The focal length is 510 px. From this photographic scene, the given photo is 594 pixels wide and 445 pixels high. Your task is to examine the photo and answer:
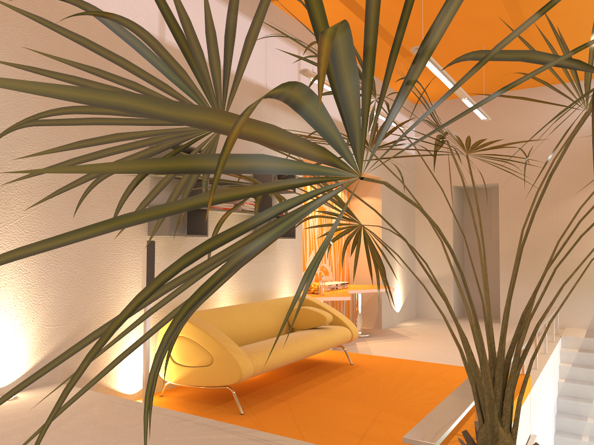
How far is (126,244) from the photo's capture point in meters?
4.21

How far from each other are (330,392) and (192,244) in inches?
72.7

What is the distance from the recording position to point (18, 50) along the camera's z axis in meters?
3.46

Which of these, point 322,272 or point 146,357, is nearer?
point 146,357

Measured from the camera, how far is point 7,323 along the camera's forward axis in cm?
337

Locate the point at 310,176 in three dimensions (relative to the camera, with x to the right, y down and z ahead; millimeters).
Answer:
(212, -717, 7996)

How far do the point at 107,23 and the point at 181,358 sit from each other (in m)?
3.29

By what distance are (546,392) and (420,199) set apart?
4.84 metres

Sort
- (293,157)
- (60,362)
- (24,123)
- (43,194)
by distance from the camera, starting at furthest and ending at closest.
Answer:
(43,194) > (293,157) > (24,123) > (60,362)

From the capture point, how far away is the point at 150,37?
129 cm

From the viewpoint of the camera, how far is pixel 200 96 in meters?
1.46

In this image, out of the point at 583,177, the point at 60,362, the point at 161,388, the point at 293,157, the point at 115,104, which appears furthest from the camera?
the point at 583,177

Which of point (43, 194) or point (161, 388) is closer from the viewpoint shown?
point (43, 194)

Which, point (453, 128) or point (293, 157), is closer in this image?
point (293, 157)

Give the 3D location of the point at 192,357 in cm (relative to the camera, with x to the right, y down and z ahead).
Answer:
(-83, 107, 408)

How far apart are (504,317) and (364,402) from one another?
8.93 feet

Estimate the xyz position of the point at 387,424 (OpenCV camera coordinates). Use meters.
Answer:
(0.65, 1.45, 3.70)

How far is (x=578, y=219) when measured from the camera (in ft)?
29.0

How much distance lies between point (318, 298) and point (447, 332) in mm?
3012

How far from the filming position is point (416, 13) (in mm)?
6340

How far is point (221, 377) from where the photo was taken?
3918mm

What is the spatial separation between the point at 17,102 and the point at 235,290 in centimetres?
276

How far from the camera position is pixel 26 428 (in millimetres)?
2748
